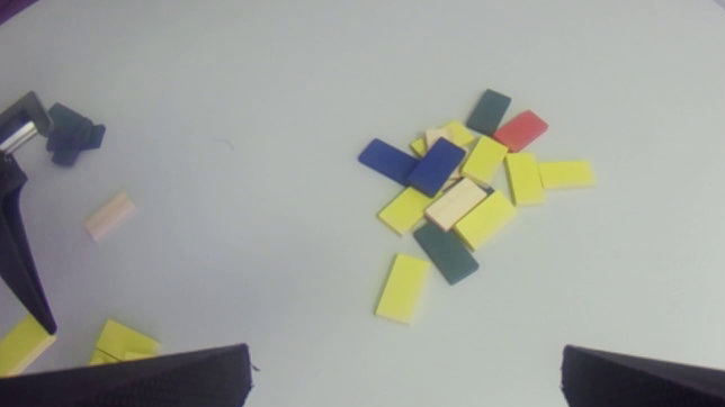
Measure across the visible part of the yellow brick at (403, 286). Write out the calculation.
Actual size: about 4.0 cm
Edges: (392, 319), (413, 257)
Apparent size = sqrt((413 - 392)^2 + (319 - 257)^2) = 65 px
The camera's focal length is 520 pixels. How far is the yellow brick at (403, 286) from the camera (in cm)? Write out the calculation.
Distance = focal length * actual size / apparent size = 520 * 4.0 / 65 = 32.0 cm
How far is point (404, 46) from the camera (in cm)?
41.7
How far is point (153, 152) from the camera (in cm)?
35.3
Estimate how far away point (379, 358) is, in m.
0.288
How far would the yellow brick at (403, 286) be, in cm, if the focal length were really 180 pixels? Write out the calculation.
Distance = focal length * actual size / apparent size = 180 * 4.0 / 65 = 11.1 cm
